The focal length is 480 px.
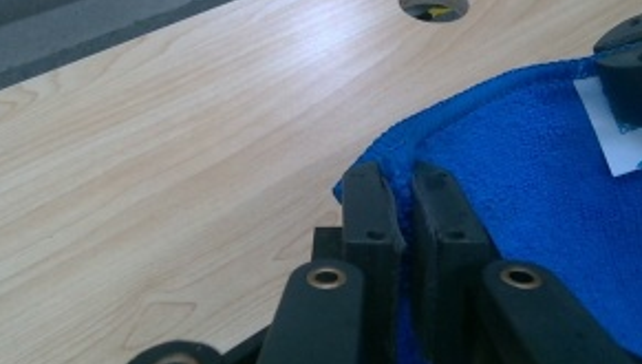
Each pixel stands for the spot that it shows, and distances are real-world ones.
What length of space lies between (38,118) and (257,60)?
0.126m

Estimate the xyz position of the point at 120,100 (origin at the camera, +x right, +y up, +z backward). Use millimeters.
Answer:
(-115, 47, -279)

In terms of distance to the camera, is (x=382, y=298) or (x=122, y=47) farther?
(x=122, y=47)

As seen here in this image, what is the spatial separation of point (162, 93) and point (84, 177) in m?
0.066

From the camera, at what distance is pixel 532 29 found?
30.9 cm

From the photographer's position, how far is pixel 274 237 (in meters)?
0.221

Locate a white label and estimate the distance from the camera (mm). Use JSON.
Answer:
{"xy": [629, 137], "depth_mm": 121}

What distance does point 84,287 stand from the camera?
209mm

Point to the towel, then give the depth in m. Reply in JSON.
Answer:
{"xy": [592, 241], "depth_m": 0.135}

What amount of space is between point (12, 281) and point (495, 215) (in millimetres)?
202

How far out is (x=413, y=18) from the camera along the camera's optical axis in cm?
31.8

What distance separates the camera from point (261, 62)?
295 mm

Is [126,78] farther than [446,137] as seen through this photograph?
Yes

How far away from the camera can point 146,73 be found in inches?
11.50

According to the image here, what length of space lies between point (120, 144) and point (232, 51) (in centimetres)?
9.2

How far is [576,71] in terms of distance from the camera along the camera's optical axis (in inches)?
5.00

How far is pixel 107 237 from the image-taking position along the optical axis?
224 mm

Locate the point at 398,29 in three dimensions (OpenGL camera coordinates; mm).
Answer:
(51, 101, -312)

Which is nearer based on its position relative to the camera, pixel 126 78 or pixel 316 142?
pixel 316 142
